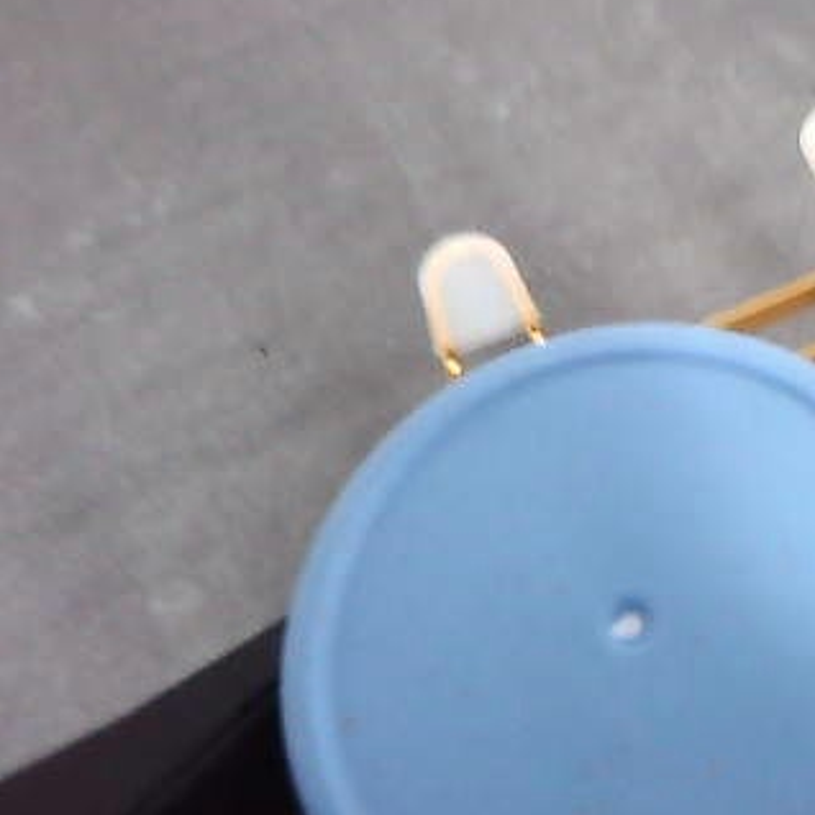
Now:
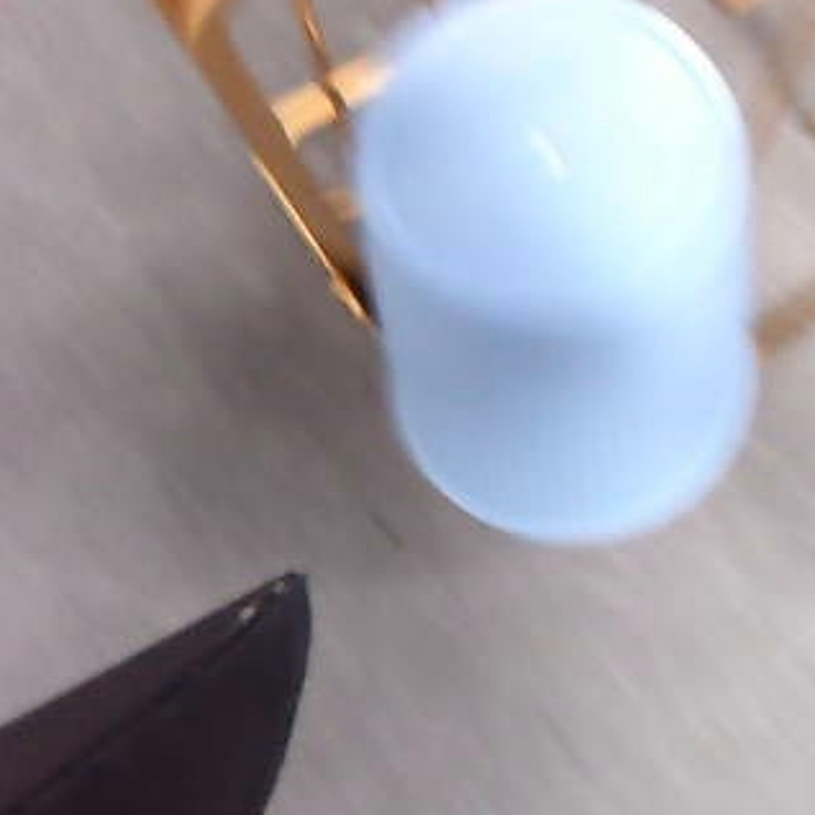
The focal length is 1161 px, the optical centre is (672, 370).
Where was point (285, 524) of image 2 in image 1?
out of view
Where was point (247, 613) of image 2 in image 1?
on the gripper
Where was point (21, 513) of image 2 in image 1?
out of view
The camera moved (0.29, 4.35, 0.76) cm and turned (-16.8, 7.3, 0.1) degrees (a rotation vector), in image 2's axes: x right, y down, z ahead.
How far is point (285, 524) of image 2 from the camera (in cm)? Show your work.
Same point in image 1: out of view, so can't triangulate
Depth: about 30.2 cm
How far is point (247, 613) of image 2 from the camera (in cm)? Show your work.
Same point in image 1: it moves with the camera, so can't triangulate
Depth: about 11.7 cm
